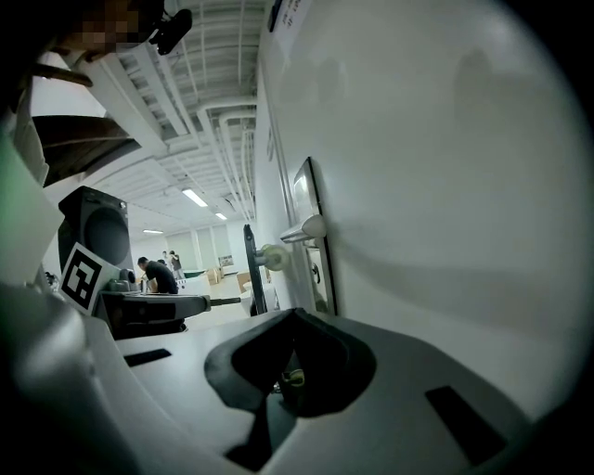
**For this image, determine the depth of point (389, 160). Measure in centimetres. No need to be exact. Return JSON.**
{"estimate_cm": 9}

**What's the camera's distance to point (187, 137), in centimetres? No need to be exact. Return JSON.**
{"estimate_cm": 105}

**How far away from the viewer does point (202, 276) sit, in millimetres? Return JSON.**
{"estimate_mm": 3754}

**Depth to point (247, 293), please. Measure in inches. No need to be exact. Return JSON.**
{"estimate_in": 90}

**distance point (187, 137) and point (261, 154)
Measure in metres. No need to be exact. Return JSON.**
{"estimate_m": 0.98}

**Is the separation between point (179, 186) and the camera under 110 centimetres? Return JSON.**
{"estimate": false}

